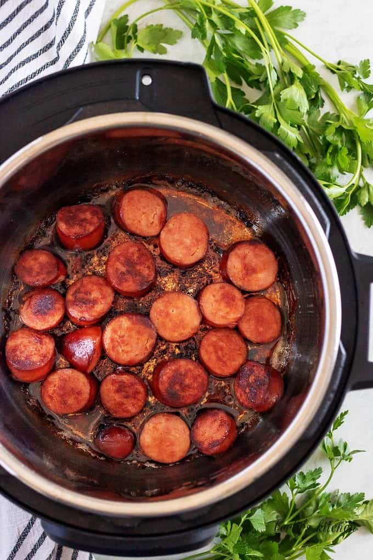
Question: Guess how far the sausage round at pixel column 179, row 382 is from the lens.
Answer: 56.4 cm

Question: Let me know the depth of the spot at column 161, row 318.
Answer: 57.5 cm

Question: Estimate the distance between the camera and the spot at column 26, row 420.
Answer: 56.4 cm

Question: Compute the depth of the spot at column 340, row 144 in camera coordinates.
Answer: 58.0 cm

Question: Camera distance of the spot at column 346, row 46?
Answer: 62.7 cm

